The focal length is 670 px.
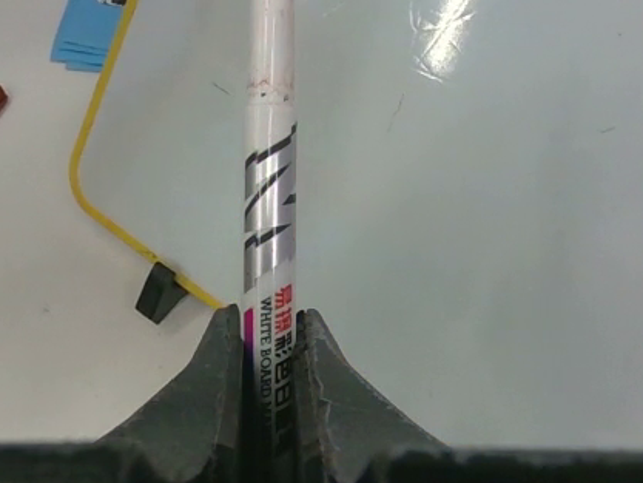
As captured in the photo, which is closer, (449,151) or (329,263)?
(449,151)

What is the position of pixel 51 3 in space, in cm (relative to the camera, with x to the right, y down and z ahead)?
(-21.4, -18.8, 51.4)

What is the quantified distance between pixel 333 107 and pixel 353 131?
15 millimetres

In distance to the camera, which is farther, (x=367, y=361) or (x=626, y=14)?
(x=367, y=361)

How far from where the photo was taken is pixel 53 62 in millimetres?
481

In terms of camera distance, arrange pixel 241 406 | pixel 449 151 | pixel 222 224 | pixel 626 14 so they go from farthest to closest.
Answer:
1. pixel 222 224
2. pixel 449 151
3. pixel 626 14
4. pixel 241 406

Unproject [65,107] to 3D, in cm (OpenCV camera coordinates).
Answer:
(-18.1, -9.5, 45.9)

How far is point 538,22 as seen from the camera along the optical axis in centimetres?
27.5

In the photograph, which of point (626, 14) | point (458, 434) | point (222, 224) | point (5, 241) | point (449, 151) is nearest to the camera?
point (626, 14)

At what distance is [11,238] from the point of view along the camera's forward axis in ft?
1.309

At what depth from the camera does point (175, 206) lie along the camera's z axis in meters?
0.360

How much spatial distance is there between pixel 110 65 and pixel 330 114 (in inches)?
5.17

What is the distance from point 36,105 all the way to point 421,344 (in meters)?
0.318

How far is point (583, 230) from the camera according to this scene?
0.936 ft

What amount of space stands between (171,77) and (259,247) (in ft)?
0.829

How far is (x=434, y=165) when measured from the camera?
0.303m

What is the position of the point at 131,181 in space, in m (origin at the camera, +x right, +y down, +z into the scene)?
(-0.106, -0.034, 0.367)

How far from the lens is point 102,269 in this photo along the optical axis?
15.63 inches

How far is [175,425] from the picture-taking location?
0.081m

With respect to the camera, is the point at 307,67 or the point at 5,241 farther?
the point at 5,241

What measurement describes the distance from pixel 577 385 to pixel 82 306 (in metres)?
0.267

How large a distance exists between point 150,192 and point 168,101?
0.052m

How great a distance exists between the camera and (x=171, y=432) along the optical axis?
78 mm
